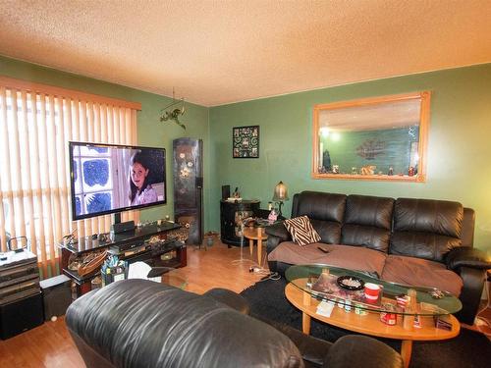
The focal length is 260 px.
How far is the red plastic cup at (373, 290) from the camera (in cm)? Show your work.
Endpoints: (372, 282), (372, 300)
Physical span ≈ 12.7 cm
Span in pixels = 300 - 282 = 18 px
Depth = focal length × physical span / span in pixels = 260 × 12.7 / 18 = 183.4 cm
